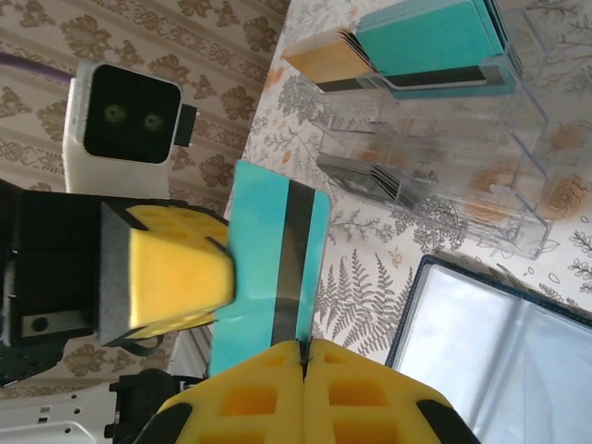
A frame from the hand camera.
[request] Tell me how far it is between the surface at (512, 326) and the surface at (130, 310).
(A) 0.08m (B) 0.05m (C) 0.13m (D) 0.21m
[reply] (D)
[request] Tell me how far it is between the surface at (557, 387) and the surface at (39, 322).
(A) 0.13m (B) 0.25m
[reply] (B)
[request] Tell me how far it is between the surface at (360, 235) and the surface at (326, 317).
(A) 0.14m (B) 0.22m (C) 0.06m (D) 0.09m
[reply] (D)
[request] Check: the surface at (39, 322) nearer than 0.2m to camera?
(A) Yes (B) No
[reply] (A)
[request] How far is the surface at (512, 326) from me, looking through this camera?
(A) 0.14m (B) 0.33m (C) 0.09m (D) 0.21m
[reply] (D)
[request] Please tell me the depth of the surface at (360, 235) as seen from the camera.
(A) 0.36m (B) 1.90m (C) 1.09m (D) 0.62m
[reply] (A)
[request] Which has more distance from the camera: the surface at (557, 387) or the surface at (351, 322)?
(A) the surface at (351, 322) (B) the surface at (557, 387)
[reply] (A)
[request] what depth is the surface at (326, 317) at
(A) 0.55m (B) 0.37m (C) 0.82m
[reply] (B)
